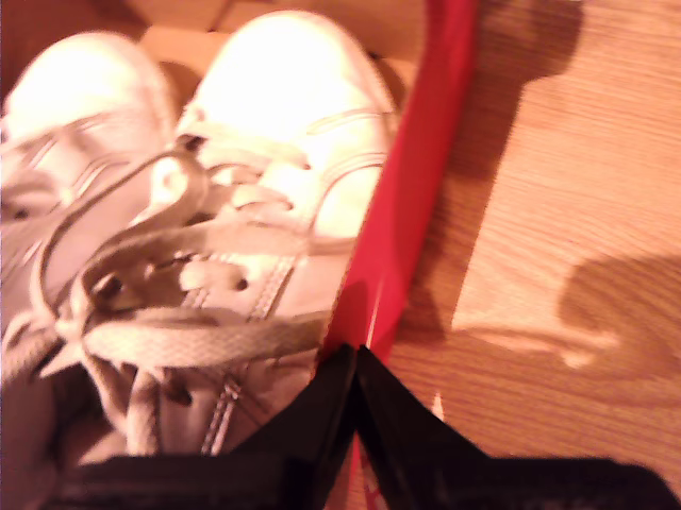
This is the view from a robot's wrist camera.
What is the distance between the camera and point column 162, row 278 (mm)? approximately 179 mm
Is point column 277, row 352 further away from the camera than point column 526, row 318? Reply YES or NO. NO
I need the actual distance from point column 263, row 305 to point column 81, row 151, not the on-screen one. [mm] approximately 113 mm
